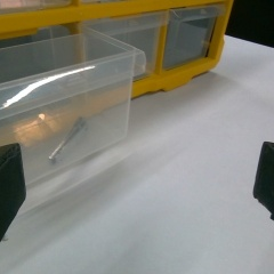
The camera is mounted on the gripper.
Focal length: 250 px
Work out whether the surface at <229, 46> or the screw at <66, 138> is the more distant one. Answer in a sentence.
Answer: When the surface at <229, 46> and the screw at <66, 138> are compared by camera distance, the farther is the surface at <229, 46>.
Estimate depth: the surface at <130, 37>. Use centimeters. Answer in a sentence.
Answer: The surface at <130, 37> appears at a camera distance of 27.8 cm.
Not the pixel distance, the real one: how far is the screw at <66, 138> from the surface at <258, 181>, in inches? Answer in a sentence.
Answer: Measured point to point, the screw at <66, 138> and the surface at <258, 181> are 5.0 in apart.
